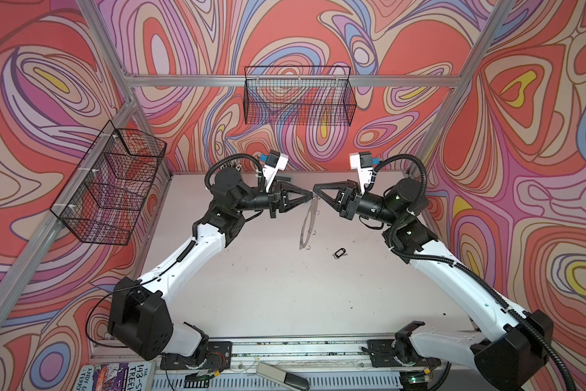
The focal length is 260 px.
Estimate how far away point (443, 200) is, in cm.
105.6
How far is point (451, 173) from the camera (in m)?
1.01
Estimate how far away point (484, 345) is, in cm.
48.6
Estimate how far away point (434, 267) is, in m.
0.49
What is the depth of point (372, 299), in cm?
84.6
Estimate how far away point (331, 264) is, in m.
0.95
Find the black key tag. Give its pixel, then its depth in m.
(339, 253), 0.963 m
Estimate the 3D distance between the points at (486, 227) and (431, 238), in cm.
46.3
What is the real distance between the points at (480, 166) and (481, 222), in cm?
18.7
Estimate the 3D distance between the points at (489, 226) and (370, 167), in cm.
56.6
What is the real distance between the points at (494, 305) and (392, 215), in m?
0.23
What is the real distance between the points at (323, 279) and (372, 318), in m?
0.20
